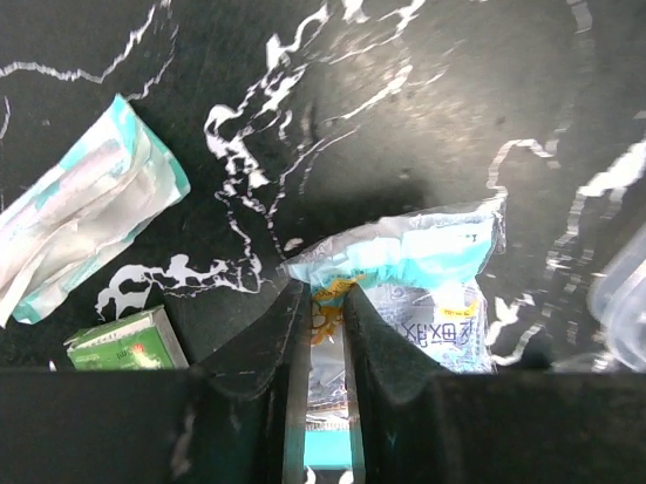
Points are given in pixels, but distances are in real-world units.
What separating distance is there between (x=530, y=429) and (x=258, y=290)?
154mm

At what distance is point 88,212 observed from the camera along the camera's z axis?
15.0cm

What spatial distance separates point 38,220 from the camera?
148mm

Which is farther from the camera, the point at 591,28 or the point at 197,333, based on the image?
the point at 197,333

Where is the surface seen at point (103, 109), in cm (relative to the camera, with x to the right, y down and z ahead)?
(-7.3, -4.4, 15.3)

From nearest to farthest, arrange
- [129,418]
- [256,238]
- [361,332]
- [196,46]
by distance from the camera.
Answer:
[129,418] < [361,332] < [196,46] < [256,238]

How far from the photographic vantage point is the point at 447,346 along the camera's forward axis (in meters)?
0.152

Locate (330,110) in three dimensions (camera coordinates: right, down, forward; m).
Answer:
(0.003, -0.045, 0.158)

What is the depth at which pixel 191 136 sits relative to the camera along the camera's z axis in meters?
0.158

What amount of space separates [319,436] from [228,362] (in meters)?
0.096

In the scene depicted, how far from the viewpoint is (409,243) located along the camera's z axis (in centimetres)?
13.7

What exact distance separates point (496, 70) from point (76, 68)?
0.140 m

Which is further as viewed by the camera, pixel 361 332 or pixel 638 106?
pixel 638 106

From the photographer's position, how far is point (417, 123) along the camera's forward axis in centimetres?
16.1

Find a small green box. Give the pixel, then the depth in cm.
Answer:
(124,342), 16.1 cm

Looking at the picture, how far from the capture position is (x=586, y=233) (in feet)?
0.589

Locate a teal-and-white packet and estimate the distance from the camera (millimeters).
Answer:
(417,267), 139 millimeters

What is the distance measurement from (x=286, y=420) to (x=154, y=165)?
0.101 metres

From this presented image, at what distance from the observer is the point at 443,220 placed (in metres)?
0.138
